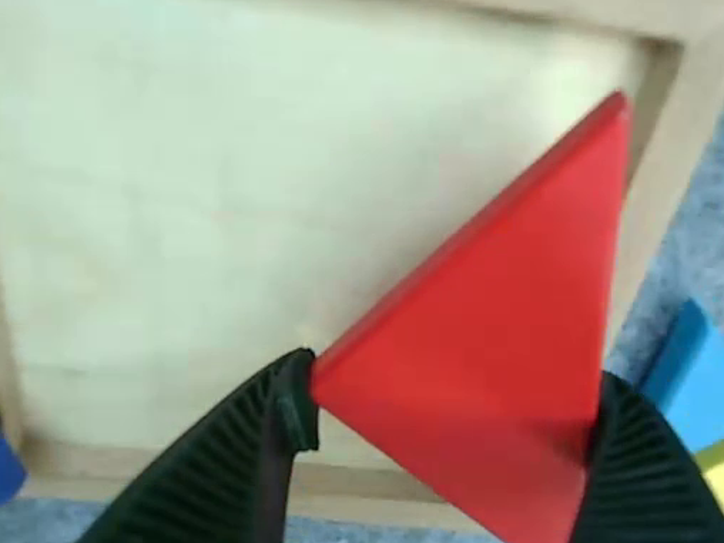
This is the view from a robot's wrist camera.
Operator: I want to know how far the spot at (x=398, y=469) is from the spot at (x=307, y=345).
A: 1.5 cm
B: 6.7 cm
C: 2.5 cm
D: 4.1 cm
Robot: D
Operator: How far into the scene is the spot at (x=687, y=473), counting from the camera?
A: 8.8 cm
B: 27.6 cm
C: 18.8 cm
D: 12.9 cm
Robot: A
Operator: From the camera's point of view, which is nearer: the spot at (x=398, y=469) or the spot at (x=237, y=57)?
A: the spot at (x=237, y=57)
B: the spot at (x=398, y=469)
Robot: A
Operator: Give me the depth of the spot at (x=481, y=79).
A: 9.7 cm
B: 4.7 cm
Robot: A
